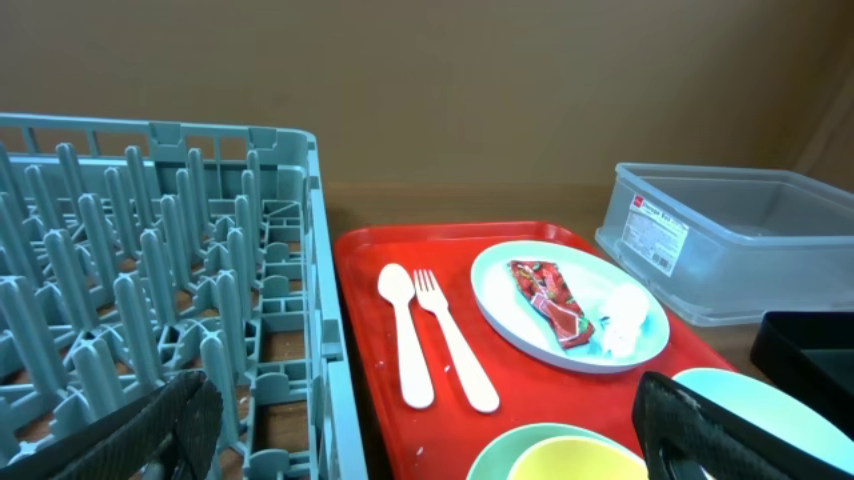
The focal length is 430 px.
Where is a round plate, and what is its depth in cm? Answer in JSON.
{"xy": [594, 278], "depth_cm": 46.4}
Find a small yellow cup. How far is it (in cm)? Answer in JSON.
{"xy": [567, 458], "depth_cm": 19.0}
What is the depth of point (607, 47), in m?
0.616
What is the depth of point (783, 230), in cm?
60.4
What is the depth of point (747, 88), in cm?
72.1
